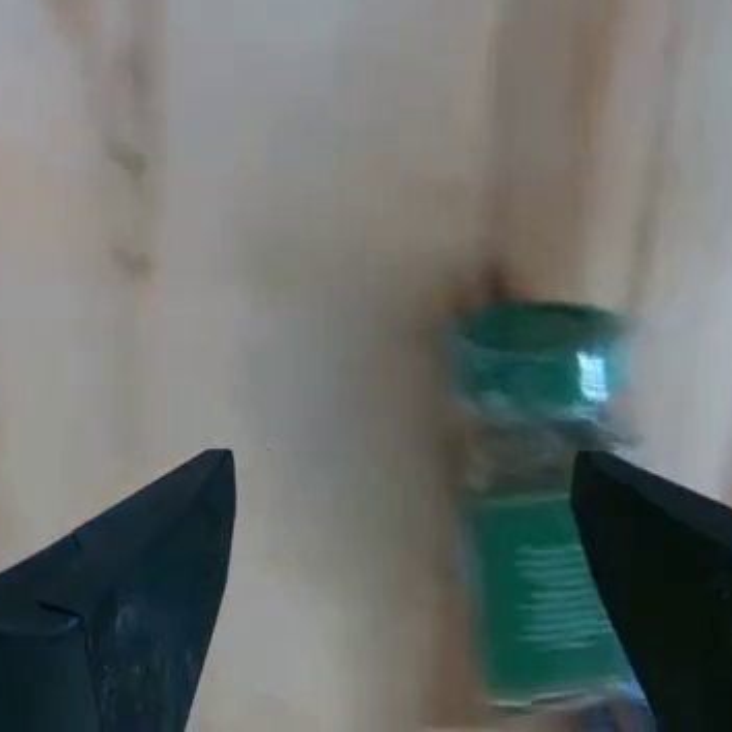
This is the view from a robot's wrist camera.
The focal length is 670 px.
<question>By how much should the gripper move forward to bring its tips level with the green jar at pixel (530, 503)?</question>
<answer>0.044 m</answer>
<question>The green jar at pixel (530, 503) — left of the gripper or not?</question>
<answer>no</answer>
